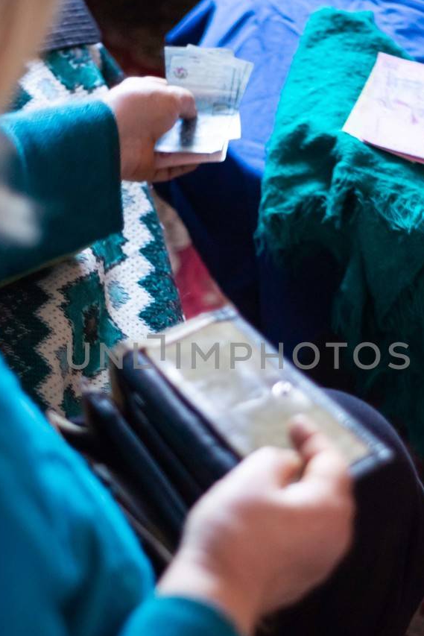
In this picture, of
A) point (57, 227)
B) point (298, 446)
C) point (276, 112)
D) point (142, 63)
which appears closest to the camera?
point (298, 446)

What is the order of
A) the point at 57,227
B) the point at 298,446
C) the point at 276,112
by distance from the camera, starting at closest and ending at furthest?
the point at 298,446 → the point at 57,227 → the point at 276,112

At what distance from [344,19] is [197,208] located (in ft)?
1.05

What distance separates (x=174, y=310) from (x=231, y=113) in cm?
27

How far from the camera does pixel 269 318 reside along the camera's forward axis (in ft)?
4.15

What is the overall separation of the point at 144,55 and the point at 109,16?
0.64 feet

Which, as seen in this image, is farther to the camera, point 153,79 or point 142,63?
point 142,63

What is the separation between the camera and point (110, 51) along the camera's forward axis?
2173 mm

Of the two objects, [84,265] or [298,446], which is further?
[84,265]

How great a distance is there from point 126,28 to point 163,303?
1.28 meters

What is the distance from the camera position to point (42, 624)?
496mm

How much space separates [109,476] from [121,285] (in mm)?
405

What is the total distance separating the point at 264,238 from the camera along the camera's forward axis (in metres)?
1.15

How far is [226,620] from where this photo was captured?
1.93 feet

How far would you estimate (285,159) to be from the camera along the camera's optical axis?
3.80 ft

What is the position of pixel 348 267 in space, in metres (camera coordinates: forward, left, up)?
(1.12, -0.16, 0.06)

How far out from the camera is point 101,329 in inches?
43.0

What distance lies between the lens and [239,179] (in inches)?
47.7

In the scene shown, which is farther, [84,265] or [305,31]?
[305,31]

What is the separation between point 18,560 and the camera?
19.2 inches

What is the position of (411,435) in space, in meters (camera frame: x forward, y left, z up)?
(1.23, -0.26, -0.15)

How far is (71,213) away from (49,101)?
290 mm

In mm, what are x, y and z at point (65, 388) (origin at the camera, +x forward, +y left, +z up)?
(1024, 155, -75)
